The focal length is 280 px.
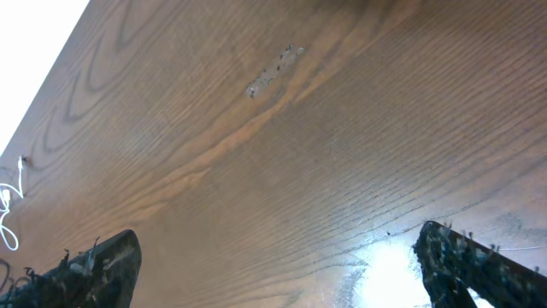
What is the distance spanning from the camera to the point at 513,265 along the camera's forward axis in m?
0.063

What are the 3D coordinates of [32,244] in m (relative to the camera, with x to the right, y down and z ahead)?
(-0.546, 0.210, 0.630)

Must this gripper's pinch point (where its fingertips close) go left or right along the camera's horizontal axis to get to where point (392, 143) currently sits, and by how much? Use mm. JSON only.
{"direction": "right", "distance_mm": 113}

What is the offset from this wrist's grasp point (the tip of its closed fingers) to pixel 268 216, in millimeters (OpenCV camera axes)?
(-2, 41, 233)

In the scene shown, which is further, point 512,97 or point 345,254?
point 345,254

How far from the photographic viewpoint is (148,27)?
390 millimetres

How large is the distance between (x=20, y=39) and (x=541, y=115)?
2.170 ft

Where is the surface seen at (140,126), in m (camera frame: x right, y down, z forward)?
(-0.196, -0.040, 0.417)

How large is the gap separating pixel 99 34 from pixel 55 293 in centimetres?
49.6

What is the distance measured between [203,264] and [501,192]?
346 mm

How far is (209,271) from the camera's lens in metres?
0.380

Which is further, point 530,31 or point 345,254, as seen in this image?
point 345,254

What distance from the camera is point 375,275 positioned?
0.276m

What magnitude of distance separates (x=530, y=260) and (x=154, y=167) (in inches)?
16.93

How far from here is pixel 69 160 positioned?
1.708 feet

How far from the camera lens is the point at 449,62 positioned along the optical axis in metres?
0.230

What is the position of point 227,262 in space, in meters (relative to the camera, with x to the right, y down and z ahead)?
(-0.057, 0.144, 0.364)

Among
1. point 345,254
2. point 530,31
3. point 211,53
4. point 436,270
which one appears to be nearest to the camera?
point 436,270

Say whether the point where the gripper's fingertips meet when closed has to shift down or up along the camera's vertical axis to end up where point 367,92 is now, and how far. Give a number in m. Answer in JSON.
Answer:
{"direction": "up", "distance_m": 0.092}

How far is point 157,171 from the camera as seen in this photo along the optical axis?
0.409 m

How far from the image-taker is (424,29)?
23.6cm

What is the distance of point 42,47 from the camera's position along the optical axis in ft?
1.534

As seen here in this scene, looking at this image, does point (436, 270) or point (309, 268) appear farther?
point (309, 268)

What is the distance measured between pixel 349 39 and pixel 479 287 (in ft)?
0.800

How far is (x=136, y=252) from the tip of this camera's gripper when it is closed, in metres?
0.046

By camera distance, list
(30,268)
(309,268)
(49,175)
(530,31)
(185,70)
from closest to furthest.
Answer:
(530,31) < (309,268) < (185,70) < (49,175) < (30,268)

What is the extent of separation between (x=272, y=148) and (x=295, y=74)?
8.5 cm
